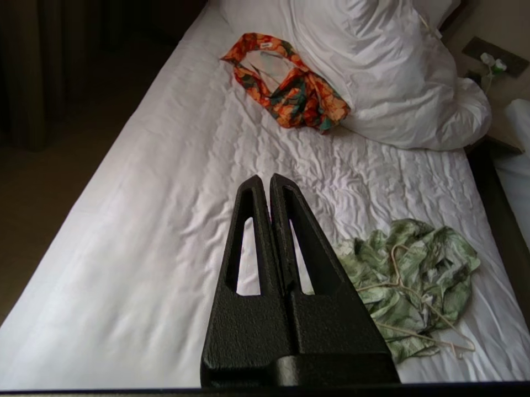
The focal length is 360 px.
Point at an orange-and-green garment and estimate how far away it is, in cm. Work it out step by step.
Location: (292, 83)
Edge pixels: (262, 106), (305, 65)
Apparent size = sqrt((305 - 262)**2 + (106 - 65)**2) = 59 px
Real size ~ 19.1 cm
Distance = focal length * real size / apparent size = 360 * 19.1 / 59 = 116.5 cm
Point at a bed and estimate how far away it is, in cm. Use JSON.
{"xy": [169, 220], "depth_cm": 78.3}
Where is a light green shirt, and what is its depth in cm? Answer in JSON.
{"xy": [439, 259], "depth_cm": 92.2}
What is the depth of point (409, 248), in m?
0.90
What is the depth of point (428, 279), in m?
0.88
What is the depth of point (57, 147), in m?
1.52
